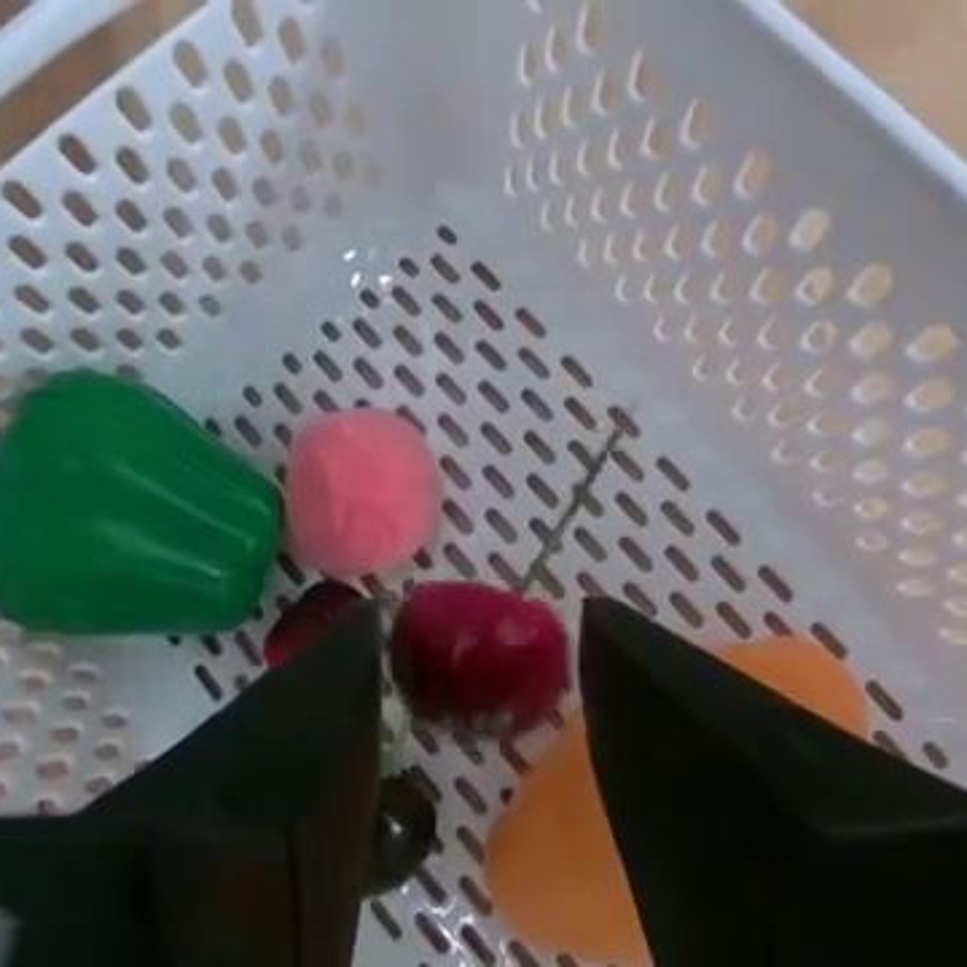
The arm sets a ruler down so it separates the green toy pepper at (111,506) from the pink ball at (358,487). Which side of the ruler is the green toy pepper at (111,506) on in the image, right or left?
left

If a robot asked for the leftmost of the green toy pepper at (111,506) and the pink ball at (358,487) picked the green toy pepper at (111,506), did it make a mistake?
no

